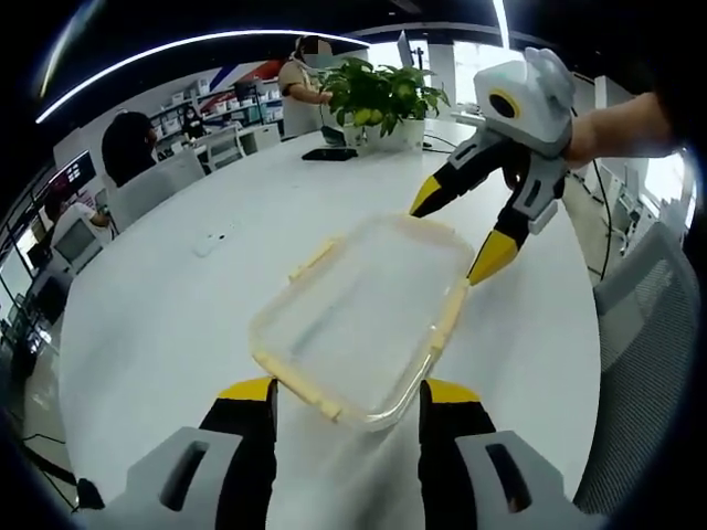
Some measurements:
The camera's distance to the point at 170,142 comes out to 3483 mm.
In this image, the depth of the point at 527,328 is roughly 187 mm.
The camera's distance to the point at 257,117 comes out to 3367 mm.
From the viewpoint of this photo, the white table @ 166,331 is 220 mm away.
distance from the potted plant @ 381,99 to the white table @ 166,331 is roughly 713 mm
The direct distance between the point at 530,317 and the point at 257,117 works out to 4714 mm.
Between the potted plant @ 381,99 and the point at 189,366, the one closer to the camera is the point at 189,366.
